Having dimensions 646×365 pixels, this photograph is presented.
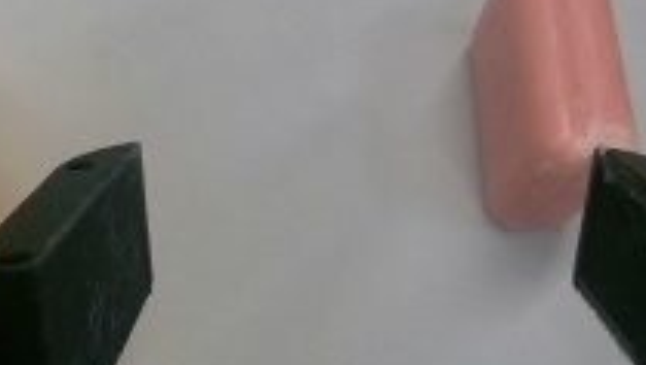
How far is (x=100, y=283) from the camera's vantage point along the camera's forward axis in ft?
0.289

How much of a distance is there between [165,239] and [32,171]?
0.166 feet

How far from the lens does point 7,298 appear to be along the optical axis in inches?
2.84

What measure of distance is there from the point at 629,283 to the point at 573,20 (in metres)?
0.116

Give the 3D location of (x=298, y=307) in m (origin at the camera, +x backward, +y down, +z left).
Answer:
(-0.205, 0.039, 0.008)

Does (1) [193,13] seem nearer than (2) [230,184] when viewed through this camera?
No

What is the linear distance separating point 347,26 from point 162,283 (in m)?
0.114

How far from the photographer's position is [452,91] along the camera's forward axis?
240 millimetres

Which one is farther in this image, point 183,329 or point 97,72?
point 97,72

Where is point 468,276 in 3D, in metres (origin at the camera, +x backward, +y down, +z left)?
(-0.212, 0.030, -0.046)

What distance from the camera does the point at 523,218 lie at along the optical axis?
0.207 m

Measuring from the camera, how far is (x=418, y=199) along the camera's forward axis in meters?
0.222

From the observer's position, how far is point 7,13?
0.799 feet

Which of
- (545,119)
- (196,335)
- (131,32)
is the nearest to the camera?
(545,119)

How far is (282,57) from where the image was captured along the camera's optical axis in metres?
0.242

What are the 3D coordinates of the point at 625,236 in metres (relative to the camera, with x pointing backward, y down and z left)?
(-0.095, 0.008, -0.043)

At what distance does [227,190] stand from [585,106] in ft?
0.366

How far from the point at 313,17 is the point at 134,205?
164mm

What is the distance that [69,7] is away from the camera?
0.808ft

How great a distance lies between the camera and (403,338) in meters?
0.203

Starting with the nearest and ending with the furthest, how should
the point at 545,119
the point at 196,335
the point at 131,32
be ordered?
the point at 545,119
the point at 196,335
the point at 131,32

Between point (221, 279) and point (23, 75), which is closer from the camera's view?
point (221, 279)

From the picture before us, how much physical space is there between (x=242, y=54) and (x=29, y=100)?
0.245 ft
